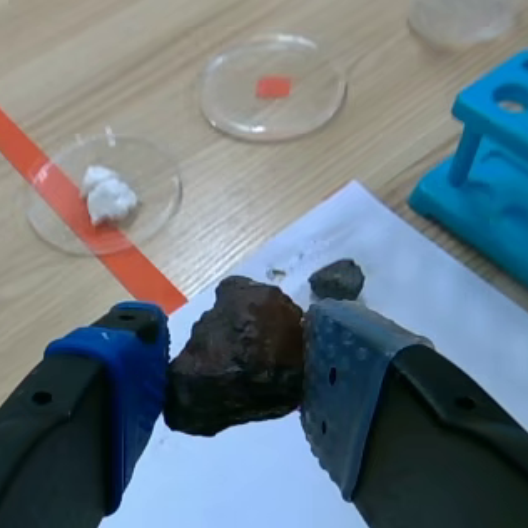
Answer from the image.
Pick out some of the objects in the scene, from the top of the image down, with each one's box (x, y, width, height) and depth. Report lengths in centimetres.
clear petri dish: [199, 33, 149, 109]; 41.0 cm
clear petri dish: [23, 132, 159, 124]; 38.0 cm
white cotton piece: [80, 165, 40, 32]; 37.3 cm
white cotton piece: [87, 177, 52, 49]; 36.1 cm
small dark gray stone: [309, 259, 55, 42]; 31.1 cm

